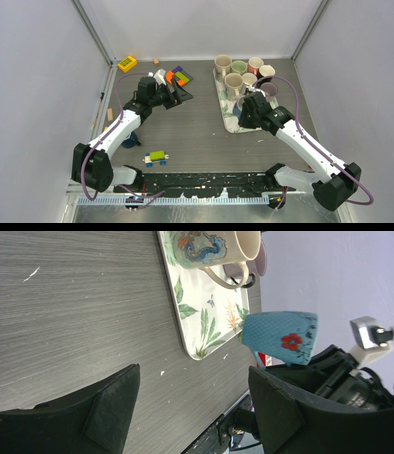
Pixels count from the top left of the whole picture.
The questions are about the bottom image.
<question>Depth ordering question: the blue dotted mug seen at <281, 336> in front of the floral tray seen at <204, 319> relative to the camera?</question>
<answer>yes</answer>
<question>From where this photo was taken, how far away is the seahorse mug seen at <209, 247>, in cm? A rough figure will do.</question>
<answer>33 cm</answer>
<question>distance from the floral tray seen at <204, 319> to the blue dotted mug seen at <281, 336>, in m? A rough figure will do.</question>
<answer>0.21 m</answer>
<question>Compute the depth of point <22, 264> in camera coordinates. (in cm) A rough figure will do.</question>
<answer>22 cm</answer>
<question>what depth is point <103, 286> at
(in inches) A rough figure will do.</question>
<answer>11 in</answer>
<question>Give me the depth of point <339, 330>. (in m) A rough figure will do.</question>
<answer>0.65 m</answer>
